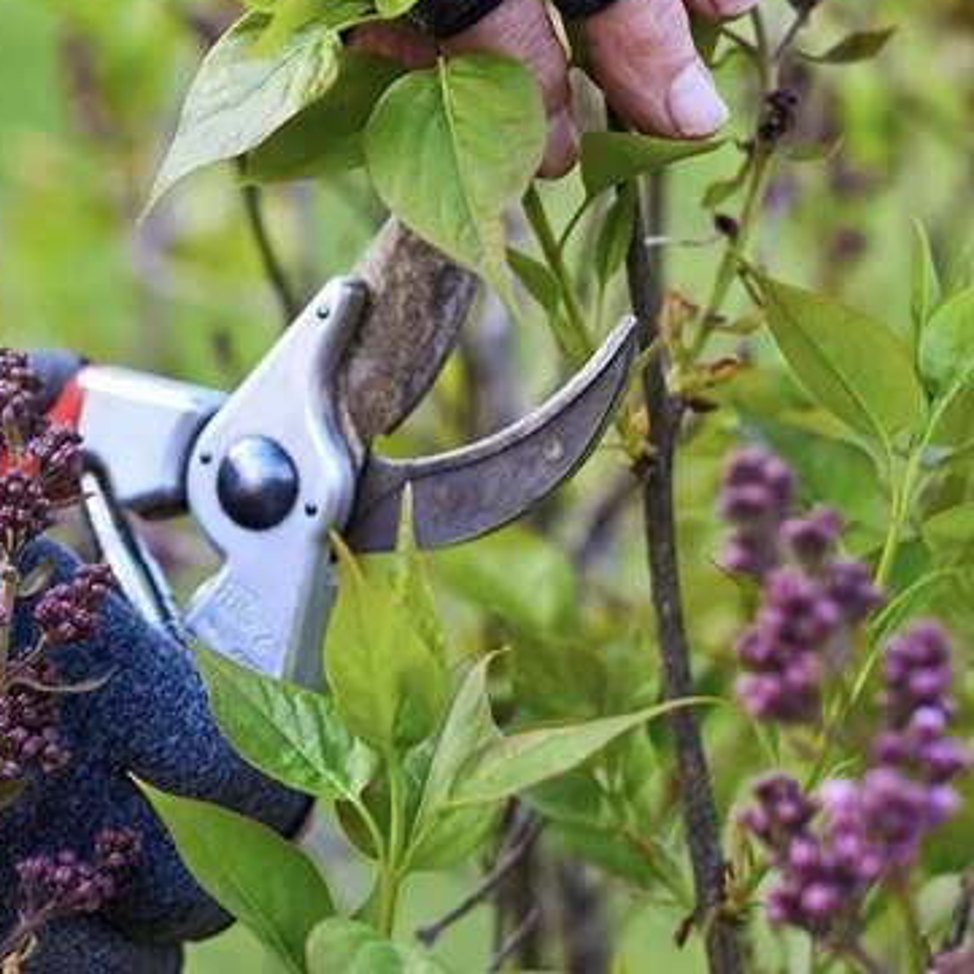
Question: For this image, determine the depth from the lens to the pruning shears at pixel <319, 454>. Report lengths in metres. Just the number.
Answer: 0.784

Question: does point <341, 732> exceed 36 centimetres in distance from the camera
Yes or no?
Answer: Yes

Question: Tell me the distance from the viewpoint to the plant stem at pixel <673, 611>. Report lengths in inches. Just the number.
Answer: 29.2

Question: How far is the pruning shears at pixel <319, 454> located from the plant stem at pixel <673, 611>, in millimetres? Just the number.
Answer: 80

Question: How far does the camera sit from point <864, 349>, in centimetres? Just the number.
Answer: 70.2

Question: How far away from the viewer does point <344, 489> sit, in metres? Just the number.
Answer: 0.783

